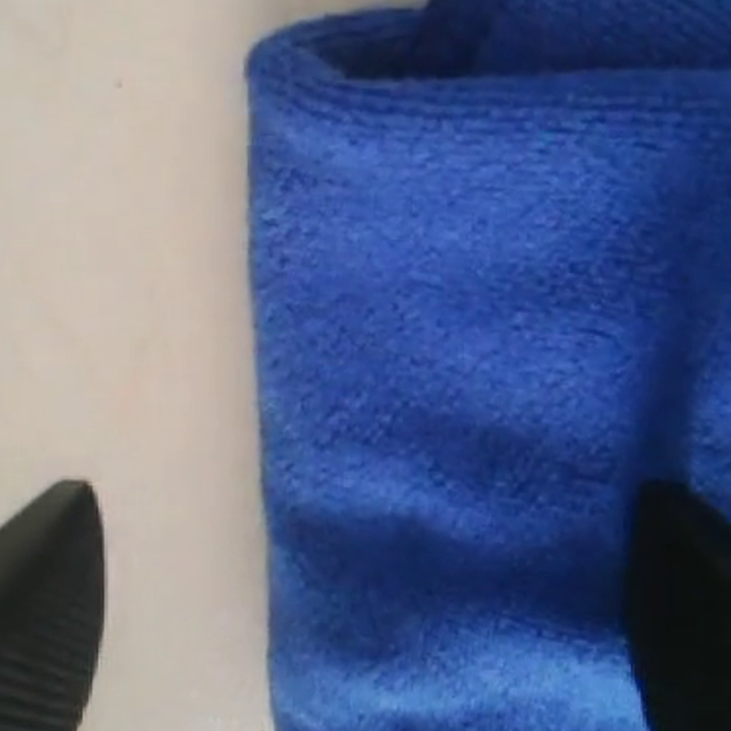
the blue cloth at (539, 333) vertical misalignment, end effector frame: up: 2.8 centimetres
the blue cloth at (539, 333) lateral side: right
